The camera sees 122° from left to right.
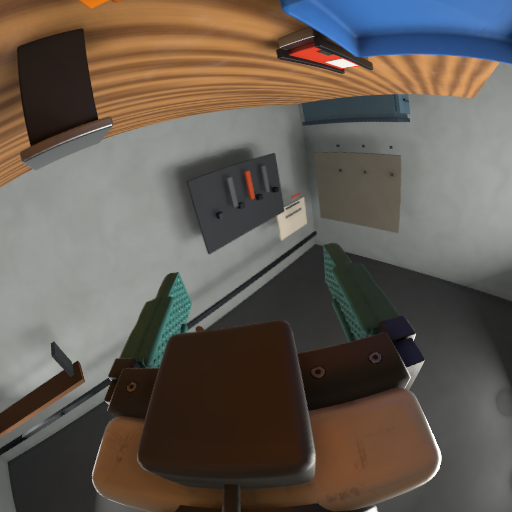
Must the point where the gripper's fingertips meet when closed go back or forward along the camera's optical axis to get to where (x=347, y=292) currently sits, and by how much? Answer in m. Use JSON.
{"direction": "back", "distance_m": 0.053}

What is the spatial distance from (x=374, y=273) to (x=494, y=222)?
6.129 ft

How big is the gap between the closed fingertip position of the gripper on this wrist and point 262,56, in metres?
0.329

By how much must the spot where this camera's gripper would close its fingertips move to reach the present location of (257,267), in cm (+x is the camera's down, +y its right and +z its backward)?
(14.4, 2.2, -313.3)

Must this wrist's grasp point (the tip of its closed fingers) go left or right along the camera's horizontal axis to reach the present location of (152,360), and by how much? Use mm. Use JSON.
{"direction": "left", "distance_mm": 44}

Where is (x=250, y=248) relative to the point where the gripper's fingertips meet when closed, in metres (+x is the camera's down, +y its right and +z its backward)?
(-0.110, -0.069, -2.949)

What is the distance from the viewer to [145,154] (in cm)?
187.3

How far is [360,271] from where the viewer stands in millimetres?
114

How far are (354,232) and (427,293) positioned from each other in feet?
4.797

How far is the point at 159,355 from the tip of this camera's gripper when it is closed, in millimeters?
79

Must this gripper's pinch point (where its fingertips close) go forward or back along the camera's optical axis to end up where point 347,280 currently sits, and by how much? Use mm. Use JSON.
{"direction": "back", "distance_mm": 46}

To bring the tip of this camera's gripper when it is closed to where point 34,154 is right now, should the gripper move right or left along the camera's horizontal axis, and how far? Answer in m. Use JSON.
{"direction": "left", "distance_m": 0.129}

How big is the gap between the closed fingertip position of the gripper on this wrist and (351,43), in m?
0.276

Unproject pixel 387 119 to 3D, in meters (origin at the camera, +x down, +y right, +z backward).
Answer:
(-1.083, 1.043, -1.496)

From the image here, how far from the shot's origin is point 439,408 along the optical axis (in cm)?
135.3

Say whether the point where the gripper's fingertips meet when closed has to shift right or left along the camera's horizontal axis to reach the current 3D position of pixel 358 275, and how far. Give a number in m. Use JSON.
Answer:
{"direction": "right", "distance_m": 0.053}

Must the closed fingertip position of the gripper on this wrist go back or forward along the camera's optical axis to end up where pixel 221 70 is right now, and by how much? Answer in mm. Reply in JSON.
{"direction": "forward", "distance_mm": 151}

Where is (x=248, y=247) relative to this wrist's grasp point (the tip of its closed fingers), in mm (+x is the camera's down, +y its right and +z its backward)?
(-122, -94, -2919)

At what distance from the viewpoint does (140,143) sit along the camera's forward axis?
5.930 ft

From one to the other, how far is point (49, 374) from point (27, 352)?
0.334 metres
